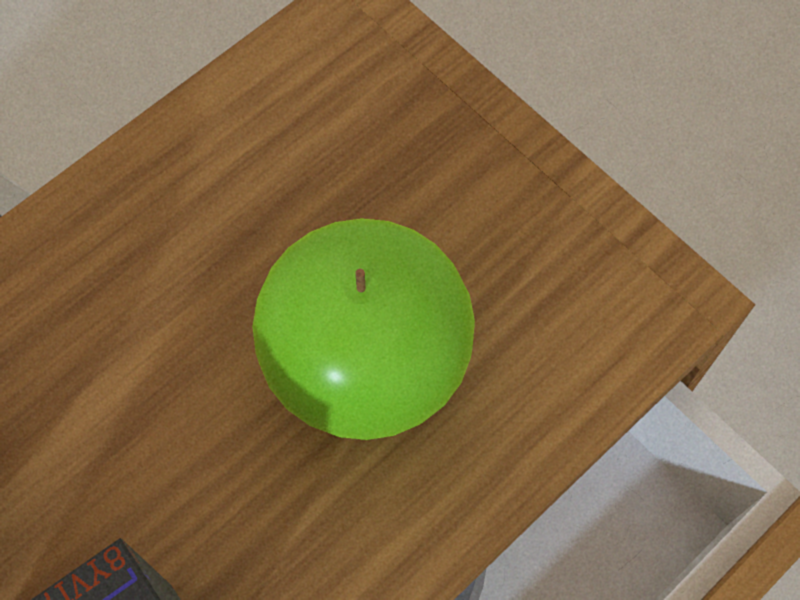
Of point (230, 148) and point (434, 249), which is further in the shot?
point (230, 148)

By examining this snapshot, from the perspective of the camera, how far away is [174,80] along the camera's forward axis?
70.06 inches

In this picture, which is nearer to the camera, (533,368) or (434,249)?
(434,249)

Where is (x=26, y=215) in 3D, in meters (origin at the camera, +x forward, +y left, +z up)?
(0.394, 0.126, 0.028)

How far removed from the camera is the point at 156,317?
379 millimetres

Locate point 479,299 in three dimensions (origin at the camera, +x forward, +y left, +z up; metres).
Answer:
(0.382, -0.026, 0.000)

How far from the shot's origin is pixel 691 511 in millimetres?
436

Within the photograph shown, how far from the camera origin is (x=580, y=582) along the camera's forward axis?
1.397ft

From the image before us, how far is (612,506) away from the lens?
1.432ft

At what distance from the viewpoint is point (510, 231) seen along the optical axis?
1.284ft

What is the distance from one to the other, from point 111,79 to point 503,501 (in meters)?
1.552

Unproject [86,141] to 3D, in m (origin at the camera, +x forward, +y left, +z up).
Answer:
(1.738, 0.466, 0.235)

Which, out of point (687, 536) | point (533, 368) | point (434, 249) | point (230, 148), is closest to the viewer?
point (434, 249)

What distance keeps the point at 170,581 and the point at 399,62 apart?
0.195 metres

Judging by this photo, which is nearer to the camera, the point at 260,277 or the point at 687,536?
the point at 260,277

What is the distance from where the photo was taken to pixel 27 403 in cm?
36.8

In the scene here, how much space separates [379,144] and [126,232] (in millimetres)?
91

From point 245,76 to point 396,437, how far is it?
0.143 meters

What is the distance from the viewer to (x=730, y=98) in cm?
176.8

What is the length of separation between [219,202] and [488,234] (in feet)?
0.300

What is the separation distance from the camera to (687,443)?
1.350 feet

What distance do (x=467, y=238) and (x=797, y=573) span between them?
1258 millimetres

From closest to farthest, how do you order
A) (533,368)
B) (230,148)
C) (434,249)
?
(434,249) < (533,368) < (230,148)
